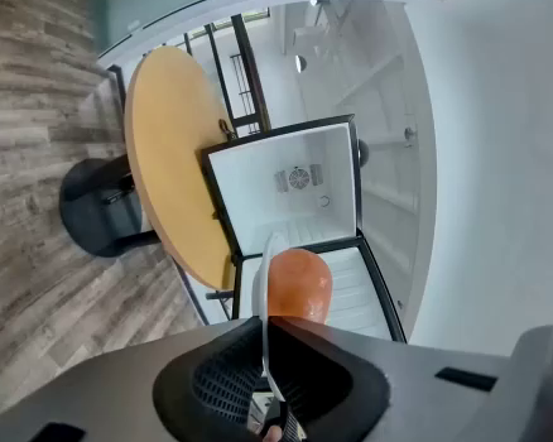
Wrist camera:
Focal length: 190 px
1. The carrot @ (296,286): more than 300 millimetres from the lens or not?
no
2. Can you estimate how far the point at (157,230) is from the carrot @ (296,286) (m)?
0.340 metres
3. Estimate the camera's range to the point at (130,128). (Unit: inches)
11.2 inches
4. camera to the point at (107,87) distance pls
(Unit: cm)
82.5 centimetres
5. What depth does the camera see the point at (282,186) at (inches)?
30.8 inches
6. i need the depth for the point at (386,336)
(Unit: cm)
39.2 centimetres
